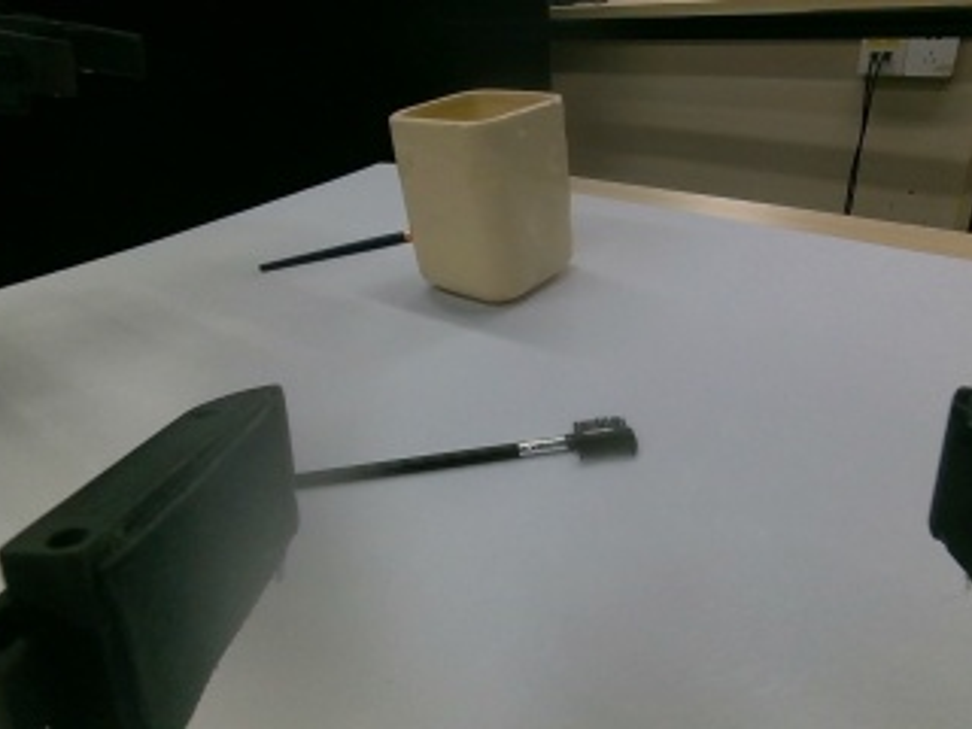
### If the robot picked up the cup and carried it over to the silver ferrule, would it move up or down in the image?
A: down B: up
A

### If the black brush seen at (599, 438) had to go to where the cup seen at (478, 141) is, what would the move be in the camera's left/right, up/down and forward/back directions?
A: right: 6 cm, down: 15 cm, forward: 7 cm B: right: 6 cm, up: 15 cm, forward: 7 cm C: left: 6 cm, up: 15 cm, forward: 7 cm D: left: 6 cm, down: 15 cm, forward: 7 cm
C

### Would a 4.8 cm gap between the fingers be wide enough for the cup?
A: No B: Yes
A

